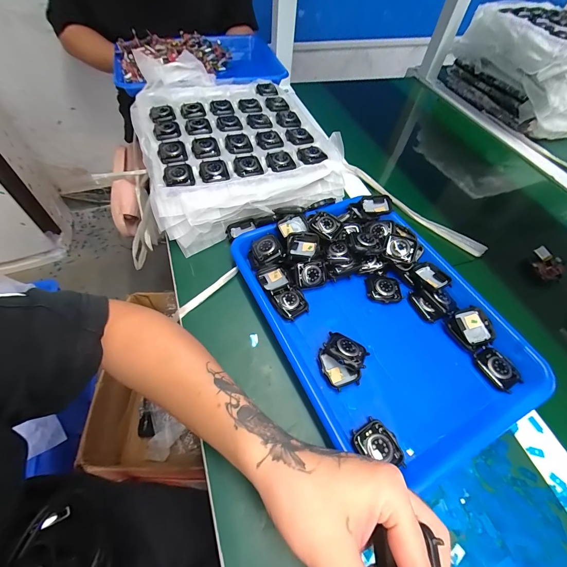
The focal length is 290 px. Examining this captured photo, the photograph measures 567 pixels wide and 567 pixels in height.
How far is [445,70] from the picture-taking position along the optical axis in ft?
2.574

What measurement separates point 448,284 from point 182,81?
0.563 m

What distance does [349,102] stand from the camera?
90.4 cm

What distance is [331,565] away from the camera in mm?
157

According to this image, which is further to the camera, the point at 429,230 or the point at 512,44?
the point at 512,44

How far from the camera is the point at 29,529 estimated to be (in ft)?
1.007

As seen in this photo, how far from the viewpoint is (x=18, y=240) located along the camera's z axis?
1.121m

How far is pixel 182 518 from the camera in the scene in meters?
0.402

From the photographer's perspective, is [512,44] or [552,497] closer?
[552,497]

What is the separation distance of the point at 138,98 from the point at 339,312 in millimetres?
517

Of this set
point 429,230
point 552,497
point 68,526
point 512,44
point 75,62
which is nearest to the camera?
point 552,497

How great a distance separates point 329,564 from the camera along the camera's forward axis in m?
0.157

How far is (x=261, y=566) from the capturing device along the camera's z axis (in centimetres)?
23.6

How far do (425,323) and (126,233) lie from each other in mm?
807

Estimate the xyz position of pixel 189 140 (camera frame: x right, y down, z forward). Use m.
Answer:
(-0.142, -0.215, 0.433)

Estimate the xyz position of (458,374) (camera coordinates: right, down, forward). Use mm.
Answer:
(199, 104, 327)

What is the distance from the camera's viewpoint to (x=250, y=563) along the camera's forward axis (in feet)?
0.779

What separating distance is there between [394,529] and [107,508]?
1.325 ft

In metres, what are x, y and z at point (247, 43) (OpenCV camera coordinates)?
(-0.086, -0.569, 0.683)

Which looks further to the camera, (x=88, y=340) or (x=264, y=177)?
(x=264, y=177)

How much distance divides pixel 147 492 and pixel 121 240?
1.185m

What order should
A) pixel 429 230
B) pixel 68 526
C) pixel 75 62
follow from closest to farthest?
pixel 68 526 → pixel 429 230 → pixel 75 62

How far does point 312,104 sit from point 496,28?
17.32 inches
